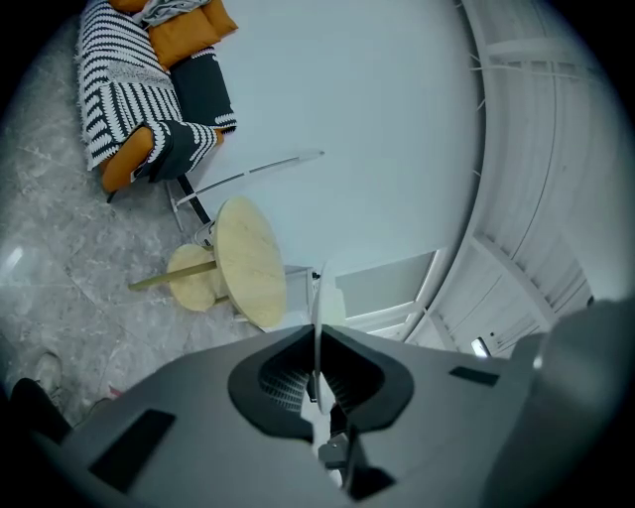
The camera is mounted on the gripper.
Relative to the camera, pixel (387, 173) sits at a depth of 97.8 cm.
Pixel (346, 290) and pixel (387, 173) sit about 156.0 cm from each other.
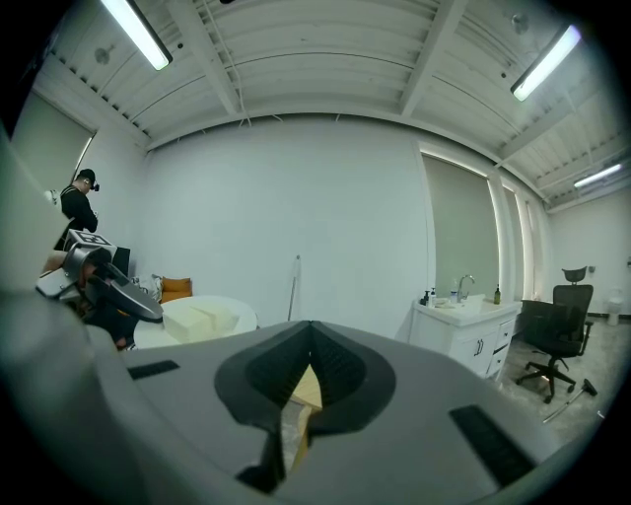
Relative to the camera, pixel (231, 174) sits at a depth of 126.3 cm.
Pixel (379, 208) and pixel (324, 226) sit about 48.8 cm from each other.
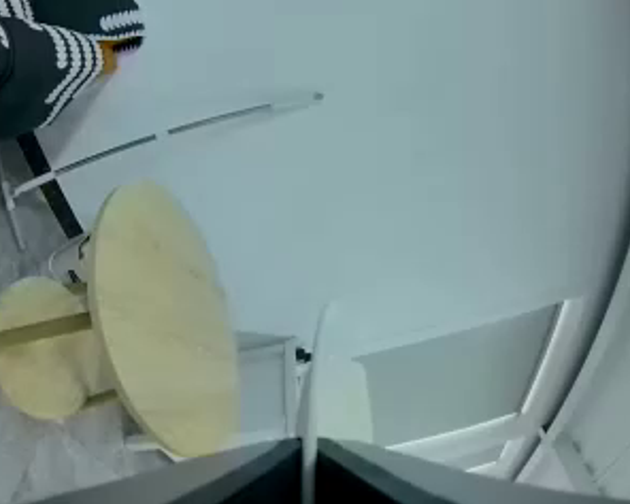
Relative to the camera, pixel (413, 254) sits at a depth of 130.8 cm.
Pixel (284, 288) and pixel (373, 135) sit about 69.5 cm from each other.
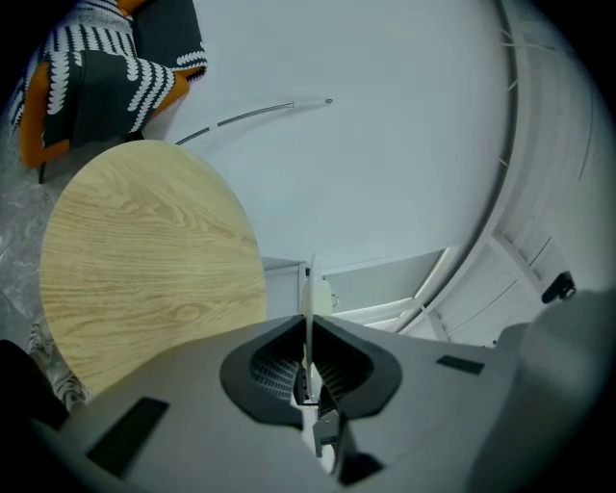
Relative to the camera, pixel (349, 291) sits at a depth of 180.9 cm.
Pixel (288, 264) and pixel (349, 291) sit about 105.4 cm from each other.
